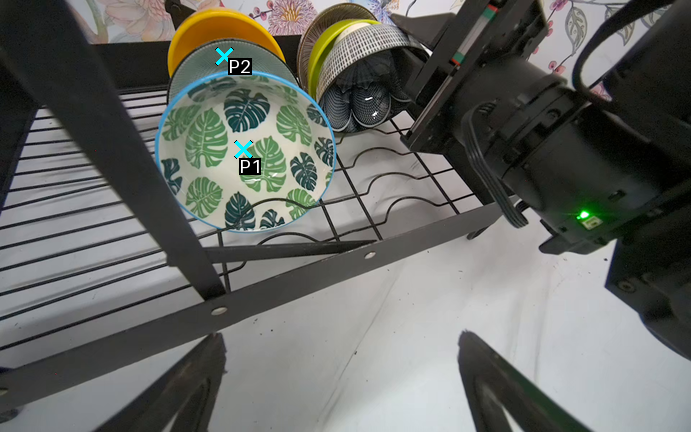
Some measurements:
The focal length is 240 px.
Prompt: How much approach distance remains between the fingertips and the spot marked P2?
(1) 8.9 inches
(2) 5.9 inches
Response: (2)

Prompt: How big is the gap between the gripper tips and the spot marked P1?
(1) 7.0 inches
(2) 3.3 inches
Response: (1)

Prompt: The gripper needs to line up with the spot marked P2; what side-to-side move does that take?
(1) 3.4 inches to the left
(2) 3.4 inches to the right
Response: (1)

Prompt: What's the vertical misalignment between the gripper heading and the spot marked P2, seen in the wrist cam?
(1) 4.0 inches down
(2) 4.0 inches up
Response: (2)

